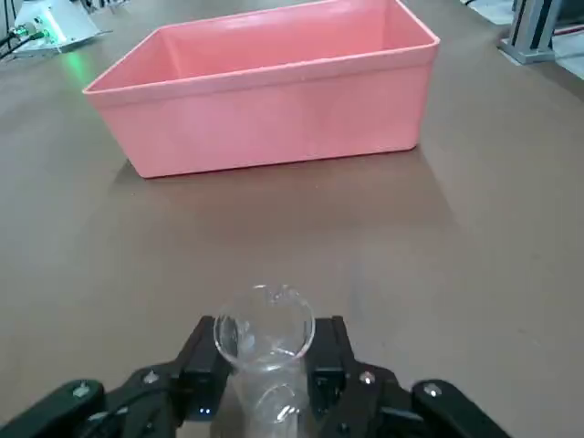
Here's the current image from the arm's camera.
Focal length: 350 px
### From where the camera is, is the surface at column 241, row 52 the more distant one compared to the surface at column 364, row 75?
Yes

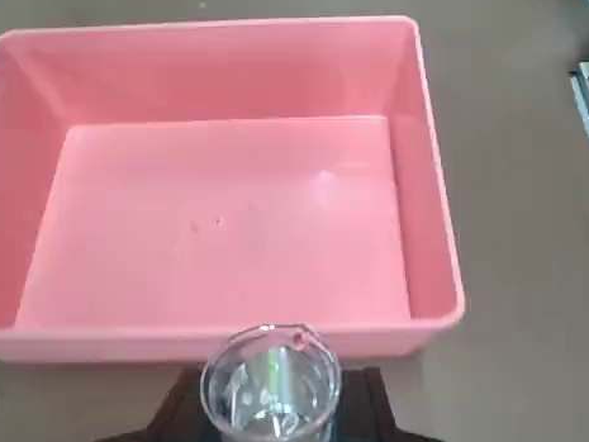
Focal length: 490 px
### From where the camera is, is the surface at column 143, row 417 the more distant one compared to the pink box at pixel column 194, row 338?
Yes

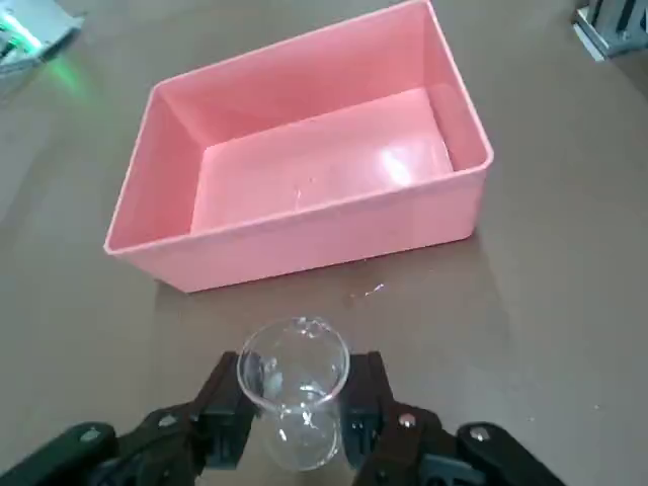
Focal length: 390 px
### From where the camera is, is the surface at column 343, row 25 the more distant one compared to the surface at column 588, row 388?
Yes

